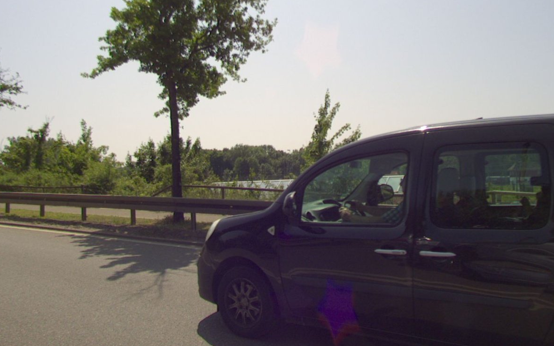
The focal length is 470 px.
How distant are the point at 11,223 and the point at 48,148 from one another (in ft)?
50.5

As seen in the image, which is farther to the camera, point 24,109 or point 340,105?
point 24,109

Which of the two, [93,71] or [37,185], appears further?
[37,185]

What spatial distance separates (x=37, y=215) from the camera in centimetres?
1498

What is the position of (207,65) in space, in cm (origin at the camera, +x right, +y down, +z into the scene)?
(-171, -258, 1143)

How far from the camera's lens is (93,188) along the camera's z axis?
18.6 metres

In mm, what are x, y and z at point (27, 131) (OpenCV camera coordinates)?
(-14190, -2337, 26491)

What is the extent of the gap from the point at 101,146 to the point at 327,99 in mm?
16671

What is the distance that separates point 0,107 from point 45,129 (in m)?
8.30

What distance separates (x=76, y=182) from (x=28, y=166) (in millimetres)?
6387

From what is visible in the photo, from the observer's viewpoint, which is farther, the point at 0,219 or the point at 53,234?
the point at 0,219

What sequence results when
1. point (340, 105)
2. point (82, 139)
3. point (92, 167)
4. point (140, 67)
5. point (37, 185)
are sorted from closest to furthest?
point (140, 67)
point (340, 105)
point (92, 167)
point (37, 185)
point (82, 139)

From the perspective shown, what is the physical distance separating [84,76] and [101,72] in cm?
50

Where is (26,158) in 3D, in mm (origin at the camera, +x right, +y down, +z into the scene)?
(-13879, -796, 25803)

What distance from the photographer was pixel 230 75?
40.8 ft

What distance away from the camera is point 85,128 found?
25454mm

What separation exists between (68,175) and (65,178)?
199 millimetres

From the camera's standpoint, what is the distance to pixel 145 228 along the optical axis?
10.3m

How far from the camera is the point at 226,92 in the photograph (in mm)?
13198

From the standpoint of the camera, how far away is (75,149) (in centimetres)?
2441

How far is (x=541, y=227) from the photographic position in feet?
9.87

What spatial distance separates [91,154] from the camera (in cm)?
2246

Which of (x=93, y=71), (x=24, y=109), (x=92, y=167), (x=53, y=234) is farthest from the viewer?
(x=92, y=167)
